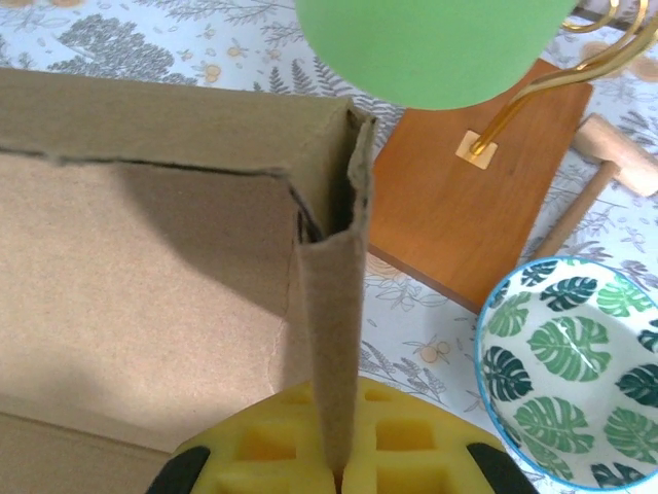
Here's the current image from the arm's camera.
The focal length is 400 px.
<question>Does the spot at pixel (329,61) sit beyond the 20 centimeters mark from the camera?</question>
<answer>nope</answer>
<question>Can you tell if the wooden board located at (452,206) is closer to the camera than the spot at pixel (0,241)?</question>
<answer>nope</answer>
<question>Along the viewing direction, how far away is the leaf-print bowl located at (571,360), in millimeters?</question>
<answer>261 millimeters</answer>
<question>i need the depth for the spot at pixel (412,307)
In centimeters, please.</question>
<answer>27.5 centimeters</answer>
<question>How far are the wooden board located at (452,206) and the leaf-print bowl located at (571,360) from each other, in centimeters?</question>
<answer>12.7 centimeters</answer>
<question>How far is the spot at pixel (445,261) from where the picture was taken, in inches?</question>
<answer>10.6 inches</answer>
